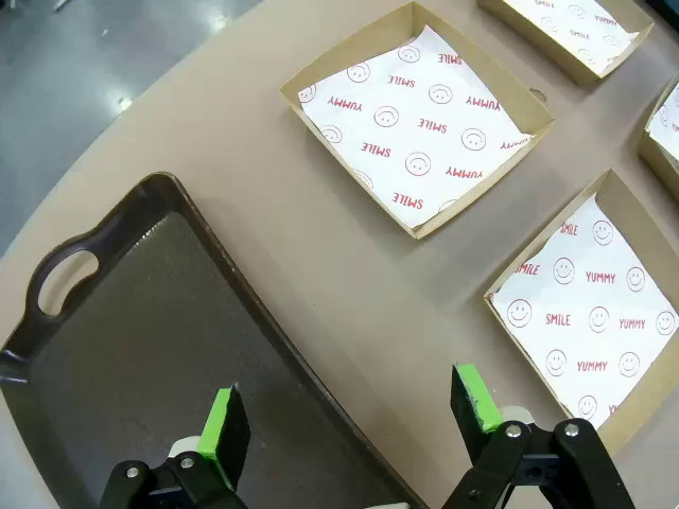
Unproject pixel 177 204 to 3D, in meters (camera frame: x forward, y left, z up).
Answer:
(0.269, 0.121, 0.042)

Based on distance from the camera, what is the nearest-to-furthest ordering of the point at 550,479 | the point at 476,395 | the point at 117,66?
the point at 550,479 → the point at 476,395 → the point at 117,66

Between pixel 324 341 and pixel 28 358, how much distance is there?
299mm

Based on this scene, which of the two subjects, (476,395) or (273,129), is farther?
(273,129)

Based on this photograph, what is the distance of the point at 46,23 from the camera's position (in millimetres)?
1253

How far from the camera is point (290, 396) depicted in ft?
0.782

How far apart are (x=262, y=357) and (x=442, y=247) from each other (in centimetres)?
13.9

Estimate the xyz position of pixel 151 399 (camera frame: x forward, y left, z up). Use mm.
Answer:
(251, 140, -105)

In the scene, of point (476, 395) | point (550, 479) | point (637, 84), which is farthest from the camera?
point (637, 84)

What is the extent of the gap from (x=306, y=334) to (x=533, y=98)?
0.726 feet

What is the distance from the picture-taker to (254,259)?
26.0cm

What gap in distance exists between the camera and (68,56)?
3.775 feet

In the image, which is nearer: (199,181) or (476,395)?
(476,395)

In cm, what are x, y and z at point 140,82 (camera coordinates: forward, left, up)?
(102.7, 63.6, 57.0)

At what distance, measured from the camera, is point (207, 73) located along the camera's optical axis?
29.5 centimetres

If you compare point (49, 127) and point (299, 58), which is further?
point (49, 127)

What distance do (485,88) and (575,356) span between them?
204mm

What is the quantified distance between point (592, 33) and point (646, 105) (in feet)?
0.265

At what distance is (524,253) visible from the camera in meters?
0.221

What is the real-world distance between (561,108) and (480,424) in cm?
25.8

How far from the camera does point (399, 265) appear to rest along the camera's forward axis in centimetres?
24.6

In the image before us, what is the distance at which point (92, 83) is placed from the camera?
3.548 ft

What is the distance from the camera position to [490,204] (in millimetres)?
244
